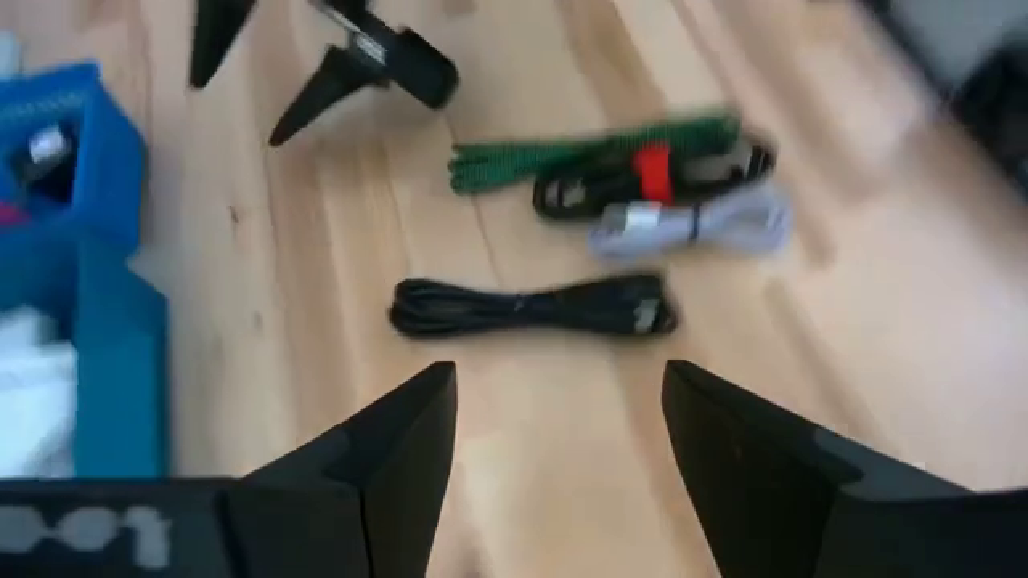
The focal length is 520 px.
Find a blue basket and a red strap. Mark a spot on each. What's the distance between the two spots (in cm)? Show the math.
Blue basket: pixel (61, 95), depth ≈ 31.8 cm
Red strap: pixel (651, 161), depth ≈ 27.1 cm
Offset in the image plane ≈ 35.5 cm
Depth offset = 31.8 - 27.1 = 4.7 cm
Distance = sqrt(offset in the image plane^2 + depth offset^2) = sqrt(35.5^2 + 4.7^2) = 35.8 cm
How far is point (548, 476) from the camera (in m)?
0.250
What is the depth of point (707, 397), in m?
0.087
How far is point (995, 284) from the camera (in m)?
0.257
